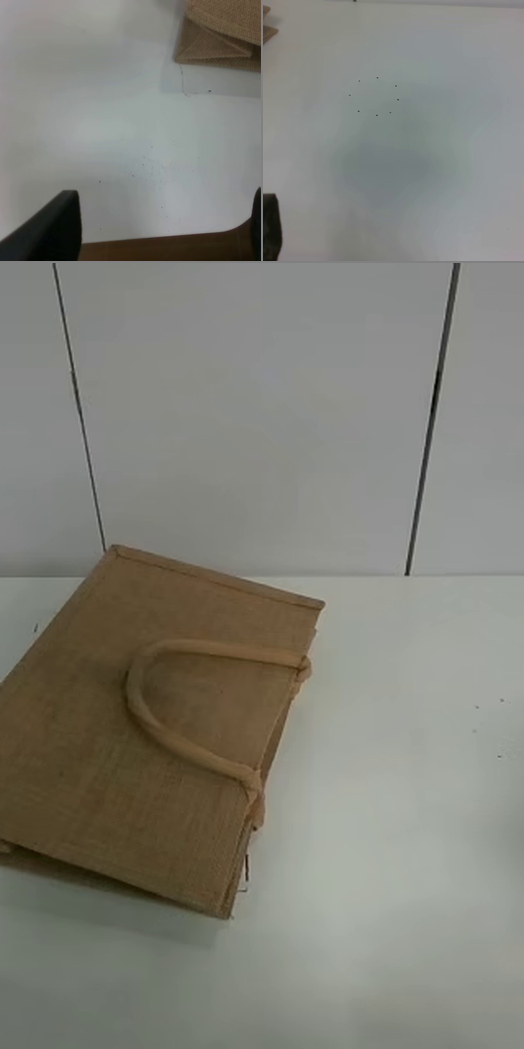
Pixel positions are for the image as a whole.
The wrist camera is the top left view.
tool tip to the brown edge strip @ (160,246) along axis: 0.15 m
